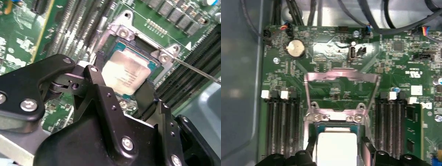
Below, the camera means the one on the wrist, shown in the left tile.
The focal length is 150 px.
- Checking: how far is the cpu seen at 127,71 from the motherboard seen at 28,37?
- 10.1 centimeters
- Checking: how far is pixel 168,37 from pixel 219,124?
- 9.5 centimeters
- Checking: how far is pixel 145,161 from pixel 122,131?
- 1.8 centimeters
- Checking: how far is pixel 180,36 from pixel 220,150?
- 10.7 centimeters
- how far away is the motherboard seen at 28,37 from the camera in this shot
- 13.9 centimeters
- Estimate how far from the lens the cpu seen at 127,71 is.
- 14.5 centimeters
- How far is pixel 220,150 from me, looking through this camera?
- 12.5 centimeters
